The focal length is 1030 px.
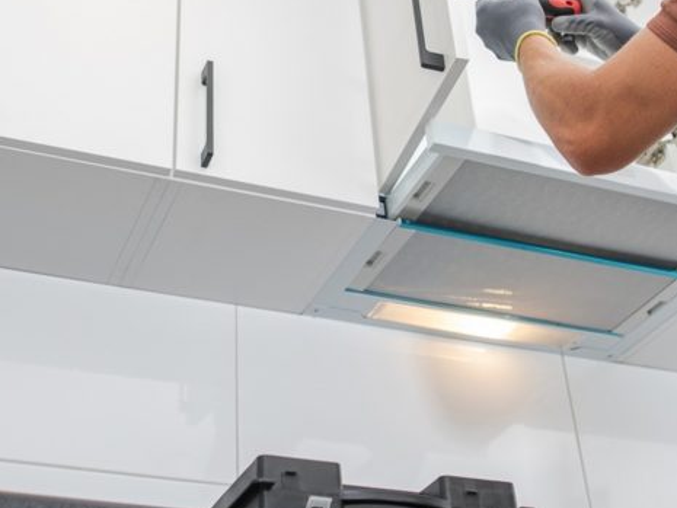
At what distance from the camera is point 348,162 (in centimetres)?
171

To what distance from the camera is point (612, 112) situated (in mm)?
1145

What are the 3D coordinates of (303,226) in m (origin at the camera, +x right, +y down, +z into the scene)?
(-0.06, -0.05, 1.69)

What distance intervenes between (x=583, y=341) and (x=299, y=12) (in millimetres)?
886

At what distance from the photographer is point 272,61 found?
176cm

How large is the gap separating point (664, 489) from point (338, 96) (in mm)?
1065

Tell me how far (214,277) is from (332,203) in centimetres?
29

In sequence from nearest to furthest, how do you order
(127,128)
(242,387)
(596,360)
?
(127,128) → (242,387) → (596,360)

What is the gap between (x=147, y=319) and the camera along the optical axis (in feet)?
5.96

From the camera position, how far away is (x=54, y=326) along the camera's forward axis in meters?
1.74

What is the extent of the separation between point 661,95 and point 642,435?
1.24m

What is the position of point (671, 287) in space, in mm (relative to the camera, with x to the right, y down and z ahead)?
(615, 60, 1948)

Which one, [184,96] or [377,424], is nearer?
[184,96]

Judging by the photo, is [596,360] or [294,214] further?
[596,360]

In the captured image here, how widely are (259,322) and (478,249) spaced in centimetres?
43

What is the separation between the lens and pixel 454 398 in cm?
204

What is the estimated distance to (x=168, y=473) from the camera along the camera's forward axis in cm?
170

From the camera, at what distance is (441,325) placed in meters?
2.03

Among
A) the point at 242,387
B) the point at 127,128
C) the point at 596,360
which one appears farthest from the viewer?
the point at 596,360

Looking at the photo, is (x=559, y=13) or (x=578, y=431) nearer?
(x=559, y=13)

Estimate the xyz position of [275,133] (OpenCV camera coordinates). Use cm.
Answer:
(-10, -20, 167)

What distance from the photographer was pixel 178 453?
173cm

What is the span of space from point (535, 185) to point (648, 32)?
55 cm
